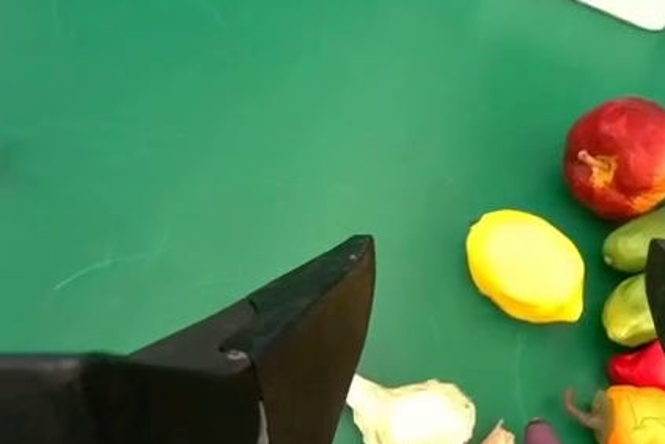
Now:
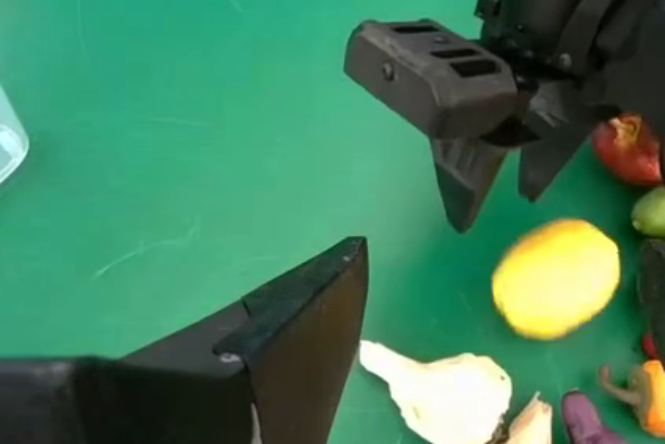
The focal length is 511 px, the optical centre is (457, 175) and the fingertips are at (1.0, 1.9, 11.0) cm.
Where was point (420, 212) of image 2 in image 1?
[398, 236]
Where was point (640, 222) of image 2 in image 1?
[612, 257]
